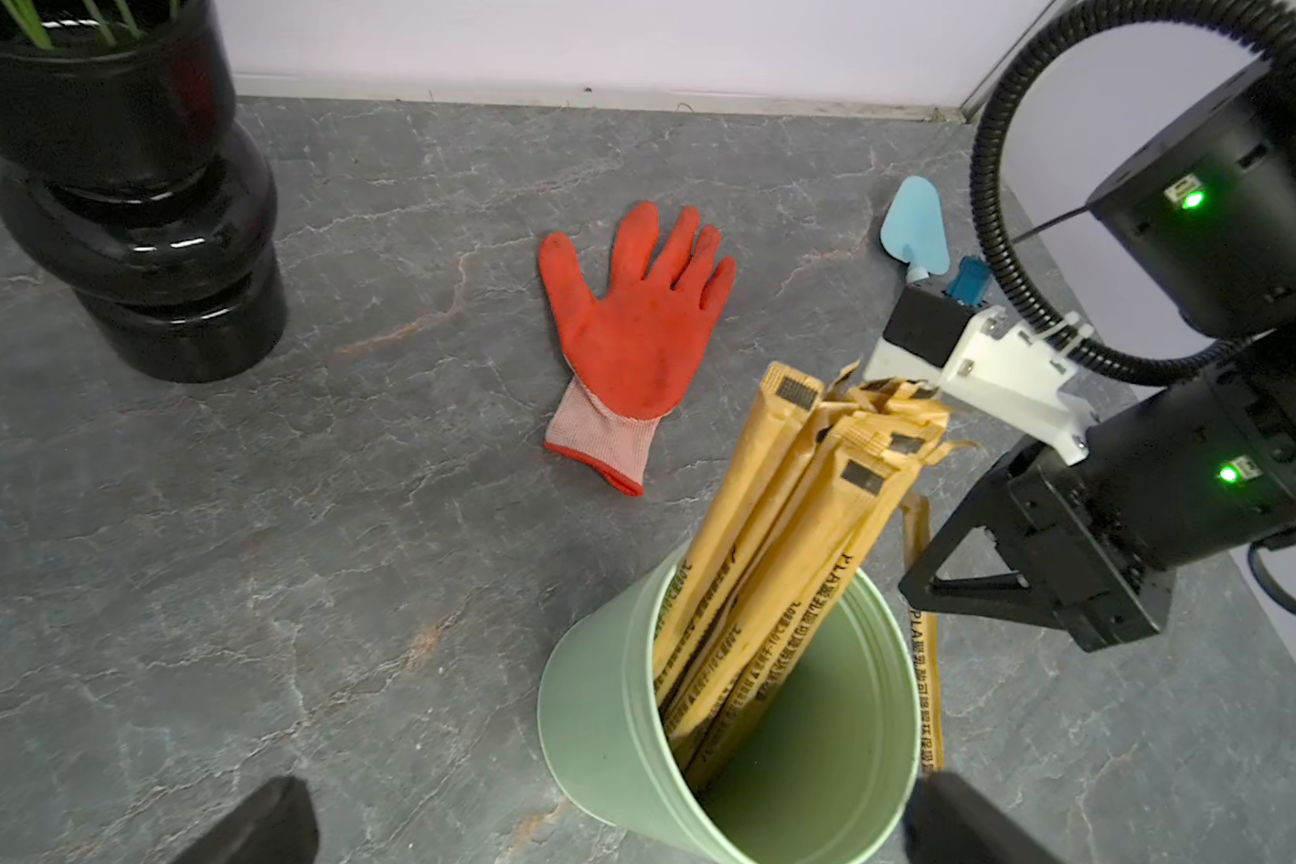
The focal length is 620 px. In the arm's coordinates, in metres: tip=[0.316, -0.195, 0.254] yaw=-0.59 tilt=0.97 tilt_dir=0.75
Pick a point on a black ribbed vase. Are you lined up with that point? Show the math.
Black ribbed vase: pixel (131, 178)
Going straight down, the gripper lands at: (445, 799)
Error right in the picture ≈ -0.146 m
Error up in the picture ≈ 0.189 m
Picture right, in the arm's axes = (cos(yaw), sin(yaw)) = (cos(-0.59), sin(-0.59)) = (0.831, -0.556)
Picture up, in the arm's axes = (-sin(yaw), cos(yaw)) = (0.556, 0.831)
Move = error right × picture right + error up × picture up = -0.146 × (0.831, -0.556) + 0.189 × (0.556, 0.831) = (-0.016, 0.238) m
New position = tip + move = (0.316, -0.195) + (-0.016, 0.238) = (0.300, 0.043) m
Distance to move = √((-0.016)² + 0.238²) = 0.239 m
Lined up (within 0.02 m)? 0.239 ≥ 0.02, so no
